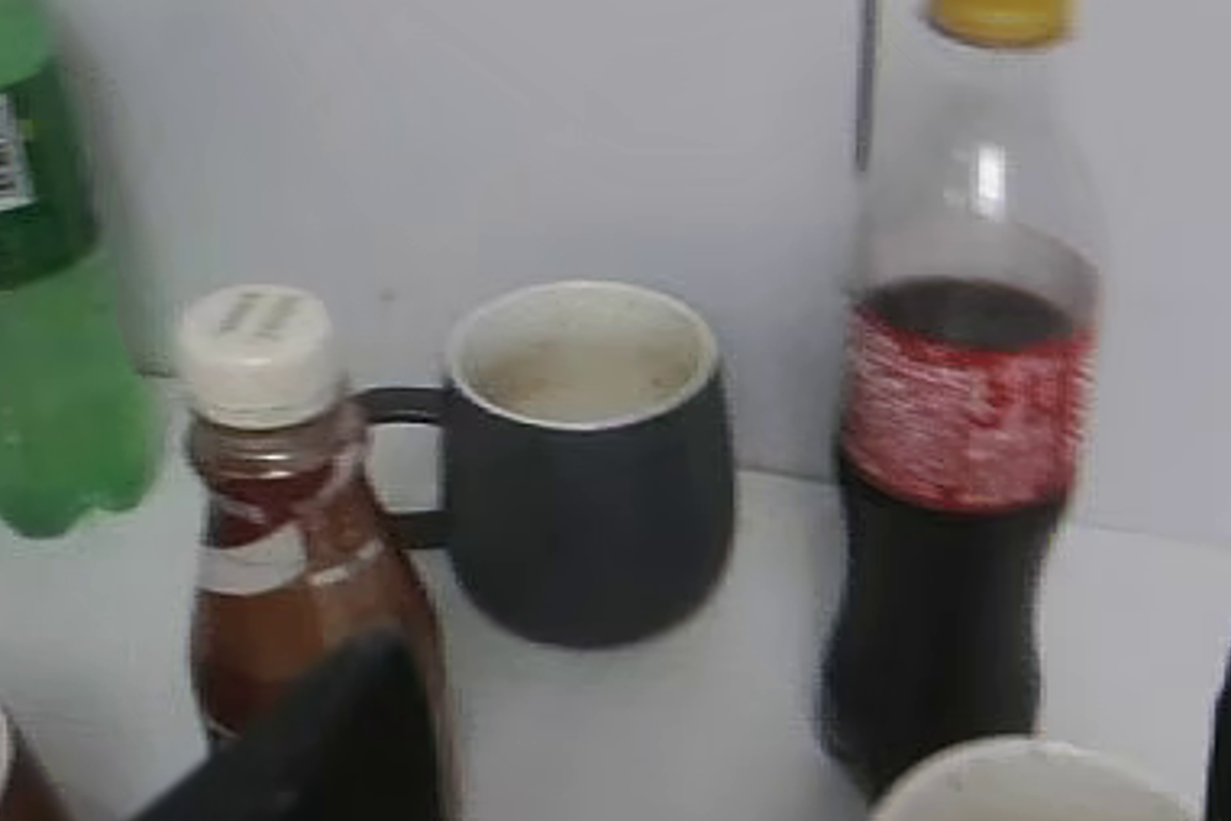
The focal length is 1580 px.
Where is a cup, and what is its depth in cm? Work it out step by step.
Location: (586, 512)
Edges: (518, 291), (612, 643)
Span in the image = sqrt((612 - 518)**2 + (643 - 291)**2) = 364 px
Real span ~ 10.8 cm
Distance = focal length * real span / span in the image = 1580 * 10.8 / 364 = 46.9 cm
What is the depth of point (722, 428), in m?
0.464
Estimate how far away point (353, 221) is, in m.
0.536
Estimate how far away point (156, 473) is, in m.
0.526
